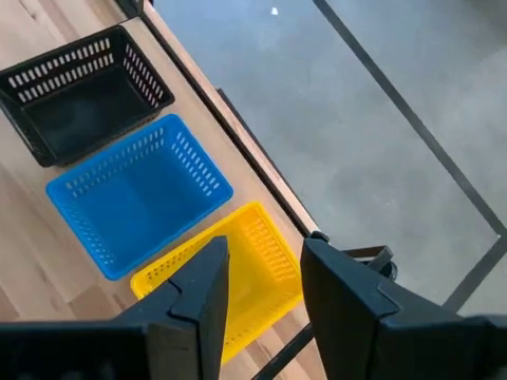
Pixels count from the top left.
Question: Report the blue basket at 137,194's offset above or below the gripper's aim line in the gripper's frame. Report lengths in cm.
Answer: Down: 10.1 cm.

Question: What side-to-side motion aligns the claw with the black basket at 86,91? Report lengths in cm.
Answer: Left: 20.5 cm.

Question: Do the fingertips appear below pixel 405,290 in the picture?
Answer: No.

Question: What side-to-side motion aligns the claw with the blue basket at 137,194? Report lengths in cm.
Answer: Left: 13.3 cm.

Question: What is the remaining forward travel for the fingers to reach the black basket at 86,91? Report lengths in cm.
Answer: Roughly 36.6 cm.

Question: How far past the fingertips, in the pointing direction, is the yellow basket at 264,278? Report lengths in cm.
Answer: Roughly 26.3 cm.

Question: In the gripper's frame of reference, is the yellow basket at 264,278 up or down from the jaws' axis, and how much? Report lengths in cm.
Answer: Down: 19.4 cm.

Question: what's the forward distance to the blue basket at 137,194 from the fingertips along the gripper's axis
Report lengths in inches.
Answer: Roughly 12.2 in.

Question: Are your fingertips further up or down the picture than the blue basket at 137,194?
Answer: Down.

